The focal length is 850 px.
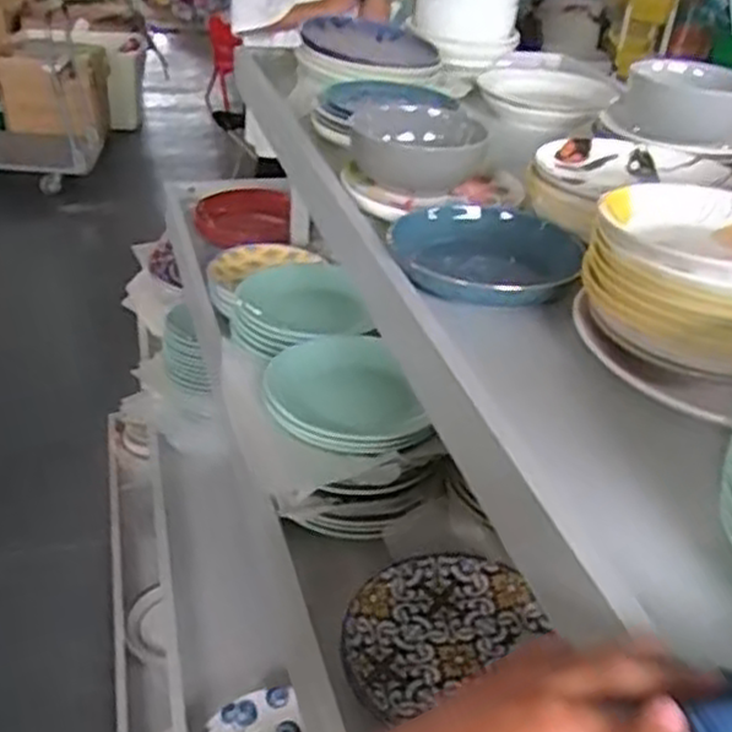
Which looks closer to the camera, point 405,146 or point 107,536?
point 405,146

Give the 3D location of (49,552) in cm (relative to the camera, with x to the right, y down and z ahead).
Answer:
(-81.3, 48.0, 221.3)

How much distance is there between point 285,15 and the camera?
231.1cm

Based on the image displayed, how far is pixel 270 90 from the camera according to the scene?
1.45 metres

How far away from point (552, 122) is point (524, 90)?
0.10 metres

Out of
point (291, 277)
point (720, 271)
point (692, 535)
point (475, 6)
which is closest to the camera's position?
point (720, 271)

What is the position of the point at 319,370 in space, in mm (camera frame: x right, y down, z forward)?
(-52, 6, 959)

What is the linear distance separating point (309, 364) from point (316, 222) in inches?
24.84

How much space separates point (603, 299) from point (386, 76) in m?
0.67

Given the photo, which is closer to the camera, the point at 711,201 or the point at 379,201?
the point at 711,201

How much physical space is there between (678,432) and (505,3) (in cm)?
85.7

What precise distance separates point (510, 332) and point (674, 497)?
19.6cm

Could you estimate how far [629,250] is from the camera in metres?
0.62

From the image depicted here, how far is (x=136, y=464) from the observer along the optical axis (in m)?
2.12

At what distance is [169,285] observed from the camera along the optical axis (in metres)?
1.87

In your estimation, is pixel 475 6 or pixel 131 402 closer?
pixel 475 6

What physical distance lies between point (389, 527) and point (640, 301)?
1.282 feet

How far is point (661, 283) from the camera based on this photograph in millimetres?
593

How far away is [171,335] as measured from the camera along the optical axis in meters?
1.54

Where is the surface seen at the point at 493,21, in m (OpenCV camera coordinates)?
(0.199, -0.538, 1.328)

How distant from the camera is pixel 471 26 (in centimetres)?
133.7

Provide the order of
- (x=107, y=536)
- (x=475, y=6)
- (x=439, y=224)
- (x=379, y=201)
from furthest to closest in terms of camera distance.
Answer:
1. (x=107, y=536)
2. (x=475, y=6)
3. (x=379, y=201)
4. (x=439, y=224)

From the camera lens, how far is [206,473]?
5.134 ft
